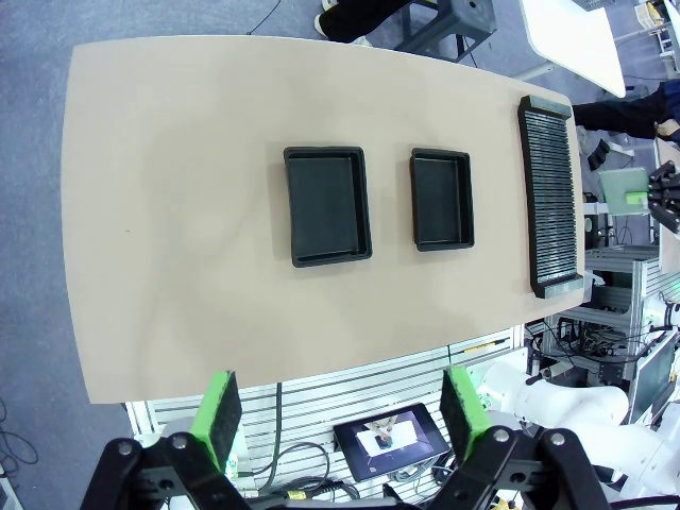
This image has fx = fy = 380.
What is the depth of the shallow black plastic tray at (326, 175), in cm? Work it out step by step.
Physical size ≈ 18.8 cm
Edge pixels: (323, 148), (332, 262)
Size in the image = √((332 − 323)² + (262 − 148)²) = 114 px
Distance from the camera = focal length × physical size ÷ size in the image = 380 × 18.8 ÷ 114 = 62.7 cm
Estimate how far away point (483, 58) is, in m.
1.906
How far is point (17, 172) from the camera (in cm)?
106.3
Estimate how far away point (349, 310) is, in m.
0.667
